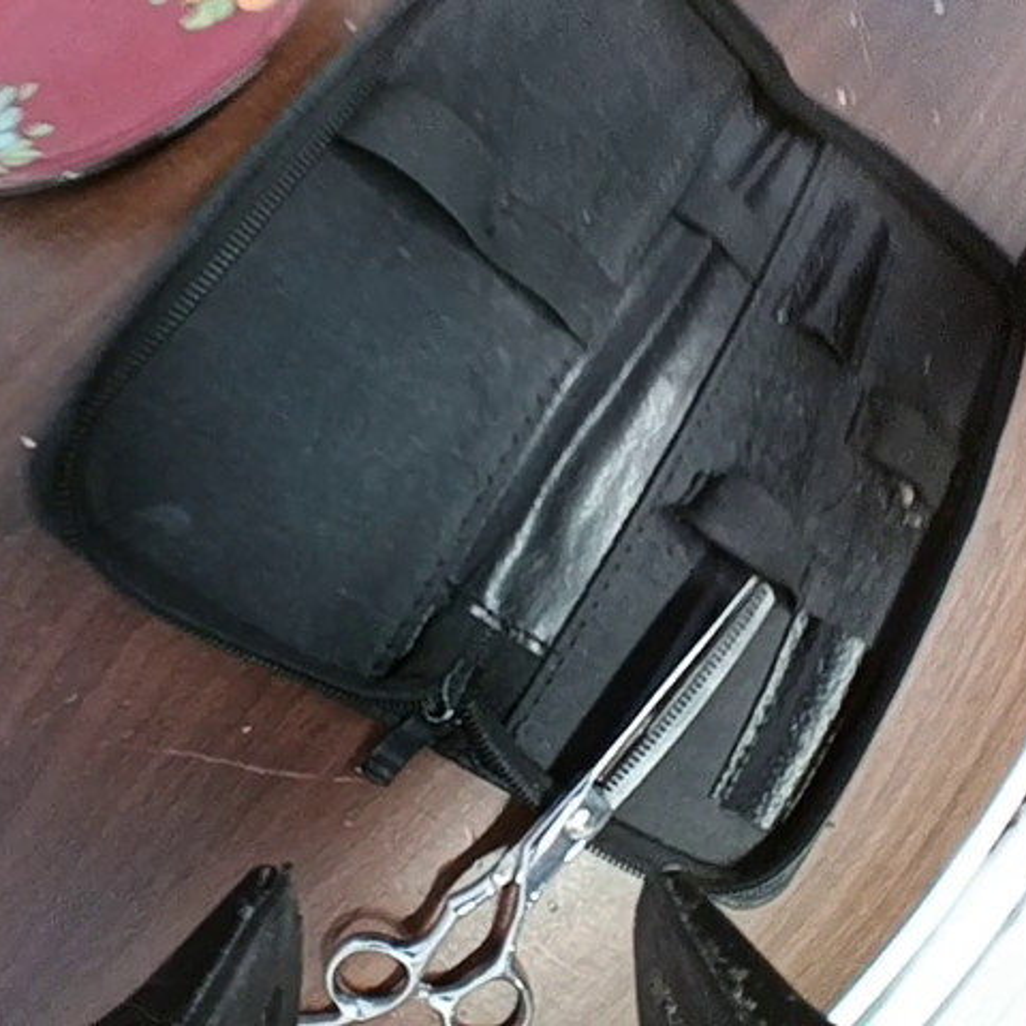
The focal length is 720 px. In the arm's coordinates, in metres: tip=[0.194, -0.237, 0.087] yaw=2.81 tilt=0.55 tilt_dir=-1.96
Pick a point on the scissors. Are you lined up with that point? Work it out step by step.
Scissors: at (586, 806)
Where the gripper would land: (456, 785)
Offset right in the image ≈ 0.033 m
Offset up in the image ≈ -0.006 m
Image right, in the arm's axes = (cos(yaw), sin(yaw)) = (cos(2.81), sin(2.81)) = (-0.946, 0.326)
Image up, in the arm's axes = (-sin(yaw), cos(yaw)) = (-0.326, -0.946)
Move = offset right · image right + offset up · image up = 0.033 · (-0.946, 0.326) + (-0.006) · (-0.326, -0.946) = (-0.029, 0.016) m
Target = tip + move = (0.194, -0.237) + (-0.029, 0.016) = (0.165, -0.221) m
Distance to move = √((-0.029)² + 0.016²) = 0.033 m
Lined up (within 0.02 m)? 0.033 ≥ 0.02, so no
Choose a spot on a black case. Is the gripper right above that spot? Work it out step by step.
Black case: at (558, 332)
Where the gripper would land: (456, 785)
Offset right in the image ≈ 0.024 m
Offset up in the image ≈ 0.112 m
Image right, in the arm's axes = (cos(yaw), sin(yaw)) = (cos(2.81), sin(2.81)) = (-0.946, 0.326)
Image up, in the arm's axes = (-sin(yaw), cos(yaw)) = (-0.326, -0.946)
Move = offset right · image right + offset up · image up = 0.024 · (-0.946, 0.326) + 0.112 · (-0.326, -0.946) = (-0.059, -0.098) m
Target = tip + move = (0.194, -0.237) + (-0.059, -0.098) = (0.135, -0.335) m
Distance to move = √((-0.059)² + (-0.098)²) = 0.114 m
Lined up (within 0.02 m)? 0.114 ≥ 0.02, so no
